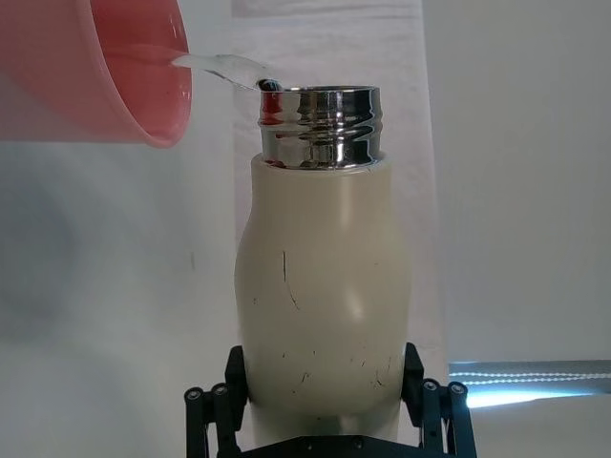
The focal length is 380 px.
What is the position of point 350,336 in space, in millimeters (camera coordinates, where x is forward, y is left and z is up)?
(129, -14, -35)

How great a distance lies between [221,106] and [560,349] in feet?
2.567

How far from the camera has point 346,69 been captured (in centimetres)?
61.1

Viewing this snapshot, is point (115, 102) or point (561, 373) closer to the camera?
point (115, 102)

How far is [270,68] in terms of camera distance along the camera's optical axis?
61.7 cm

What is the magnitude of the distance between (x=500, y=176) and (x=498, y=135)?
75mm

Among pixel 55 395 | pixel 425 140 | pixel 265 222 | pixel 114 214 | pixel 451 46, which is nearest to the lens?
pixel 265 222

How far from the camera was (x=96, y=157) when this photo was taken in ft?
0.731

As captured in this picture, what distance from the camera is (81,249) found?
0.205 metres

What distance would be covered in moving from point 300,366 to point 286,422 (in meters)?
0.029

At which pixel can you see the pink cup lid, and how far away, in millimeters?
(96, 76), 95 millimeters

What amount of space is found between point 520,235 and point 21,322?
30.03 inches

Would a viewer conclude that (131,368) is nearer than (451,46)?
Yes

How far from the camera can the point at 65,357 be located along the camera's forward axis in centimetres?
18.8

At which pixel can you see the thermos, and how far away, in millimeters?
[321, 304], 124 millimeters

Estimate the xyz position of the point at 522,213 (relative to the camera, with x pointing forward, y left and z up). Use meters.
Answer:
(0.703, -0.403, 0.041)

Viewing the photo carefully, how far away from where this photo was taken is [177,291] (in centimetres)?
33.0

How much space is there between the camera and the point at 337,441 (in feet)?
0.407

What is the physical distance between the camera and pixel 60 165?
0.630ft
